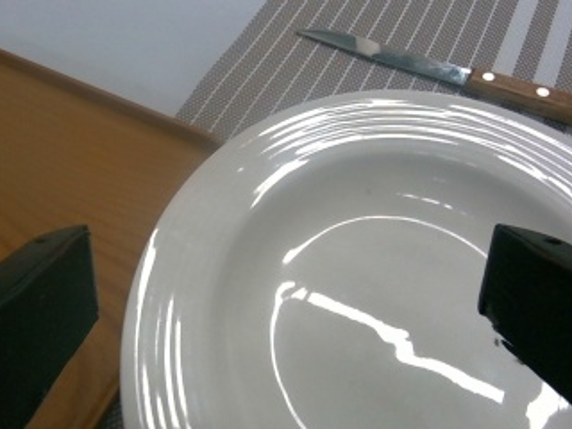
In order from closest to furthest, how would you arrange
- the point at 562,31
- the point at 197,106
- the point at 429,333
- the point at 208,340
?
the point at 208,340 < the point at 429,333 < the point at 197,106 < the point at 562,31

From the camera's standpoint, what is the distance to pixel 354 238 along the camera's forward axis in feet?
0.590

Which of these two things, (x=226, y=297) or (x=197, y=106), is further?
(x=197, y=106)

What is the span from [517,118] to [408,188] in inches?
2.13

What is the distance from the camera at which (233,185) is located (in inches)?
6.51

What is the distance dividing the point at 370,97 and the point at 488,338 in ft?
0.375

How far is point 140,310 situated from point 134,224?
62mm

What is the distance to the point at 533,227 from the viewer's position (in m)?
0.173

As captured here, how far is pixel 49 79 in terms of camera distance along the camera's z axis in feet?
0.752

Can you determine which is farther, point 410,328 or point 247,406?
point 410,328

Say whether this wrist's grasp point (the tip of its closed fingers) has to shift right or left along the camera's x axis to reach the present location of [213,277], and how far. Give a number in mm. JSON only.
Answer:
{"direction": "left", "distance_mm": 27}

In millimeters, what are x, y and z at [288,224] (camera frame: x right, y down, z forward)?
(1, 4, 174)

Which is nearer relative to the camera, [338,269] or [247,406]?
[247,406]

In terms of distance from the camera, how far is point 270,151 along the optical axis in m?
0.173

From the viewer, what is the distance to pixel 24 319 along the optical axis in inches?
2.38

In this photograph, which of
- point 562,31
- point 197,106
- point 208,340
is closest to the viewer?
point 208,340

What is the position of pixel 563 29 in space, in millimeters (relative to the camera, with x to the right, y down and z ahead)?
(171, -115, 256)

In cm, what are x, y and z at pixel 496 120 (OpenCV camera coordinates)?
(9.1, -4.1, 17.8)

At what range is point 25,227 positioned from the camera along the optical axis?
18.6 cm

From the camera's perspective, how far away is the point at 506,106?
22.7cm

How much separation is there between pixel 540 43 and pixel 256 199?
0.212 m

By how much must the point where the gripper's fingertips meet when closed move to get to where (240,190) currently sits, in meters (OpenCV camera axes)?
(-0.018, -0.017, 0.053)

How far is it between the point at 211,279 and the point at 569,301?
0.111m

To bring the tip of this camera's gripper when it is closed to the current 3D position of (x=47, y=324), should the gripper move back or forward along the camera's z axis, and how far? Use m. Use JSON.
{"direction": "back", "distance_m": 0.046}

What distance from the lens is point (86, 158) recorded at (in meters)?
0.206

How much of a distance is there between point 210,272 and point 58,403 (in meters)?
0.084

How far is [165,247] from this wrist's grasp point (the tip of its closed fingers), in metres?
0.060
